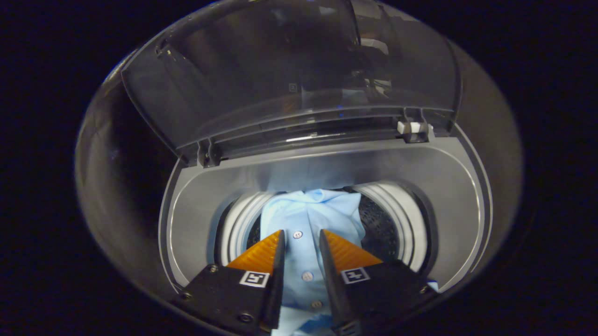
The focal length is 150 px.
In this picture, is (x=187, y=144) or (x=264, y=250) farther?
(x=187, y=144)

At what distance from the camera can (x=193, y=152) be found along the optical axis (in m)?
0.165

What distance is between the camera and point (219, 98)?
113 millimetres

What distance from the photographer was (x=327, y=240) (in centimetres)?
12.3

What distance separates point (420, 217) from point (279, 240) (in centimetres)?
15.9

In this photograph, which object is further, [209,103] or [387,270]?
[209,103]

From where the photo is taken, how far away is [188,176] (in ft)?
0.512

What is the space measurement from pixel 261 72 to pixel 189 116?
96 mm

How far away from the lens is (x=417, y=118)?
4.53 inches

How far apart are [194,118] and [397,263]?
0.759 ft

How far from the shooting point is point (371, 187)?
0.570ft

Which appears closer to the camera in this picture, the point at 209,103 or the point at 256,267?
the point at 256,267

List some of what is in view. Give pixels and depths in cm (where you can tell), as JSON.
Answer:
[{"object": "grey top panel", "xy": [457, 195]}, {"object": "top-loading washing machine", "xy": [196, 201], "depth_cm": 15.5}, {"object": "white clip", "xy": [413, 126], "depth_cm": 10.9}, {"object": "light blue button shirt", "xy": [309, 212]}, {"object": "perforated drum wall", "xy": [376, 229]}]

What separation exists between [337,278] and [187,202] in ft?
0.605

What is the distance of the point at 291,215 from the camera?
6.49 inches

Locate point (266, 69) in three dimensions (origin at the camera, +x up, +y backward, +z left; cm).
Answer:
(9.8, -9.5, 3.0)

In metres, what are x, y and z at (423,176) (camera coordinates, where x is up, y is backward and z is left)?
(-0.002, -0.127, -0.128)

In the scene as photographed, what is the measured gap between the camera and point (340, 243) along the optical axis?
11.5 cm
